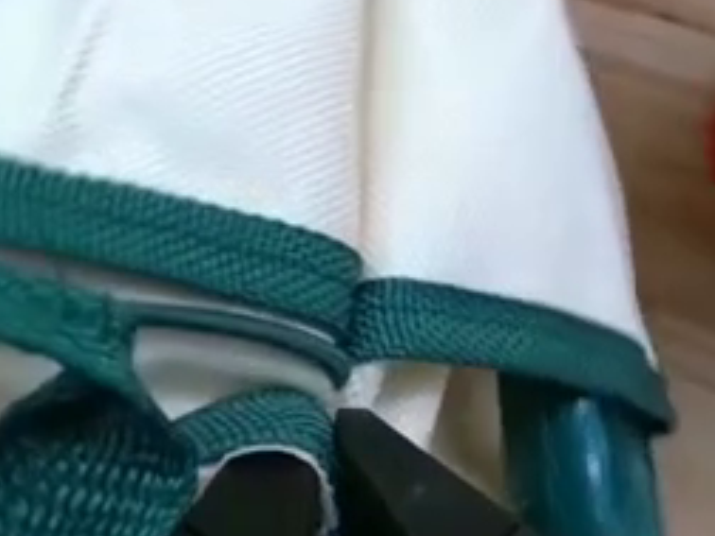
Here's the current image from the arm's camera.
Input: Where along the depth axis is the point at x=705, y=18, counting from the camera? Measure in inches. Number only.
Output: 7.8
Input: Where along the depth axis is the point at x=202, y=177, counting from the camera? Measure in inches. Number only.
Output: 4.3
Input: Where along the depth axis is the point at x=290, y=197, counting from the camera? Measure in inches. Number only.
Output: 4.4
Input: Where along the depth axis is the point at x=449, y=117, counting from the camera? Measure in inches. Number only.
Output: 5.0
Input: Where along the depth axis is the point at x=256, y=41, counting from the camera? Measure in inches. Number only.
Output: 4.7
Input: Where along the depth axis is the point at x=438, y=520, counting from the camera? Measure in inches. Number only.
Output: 3.0
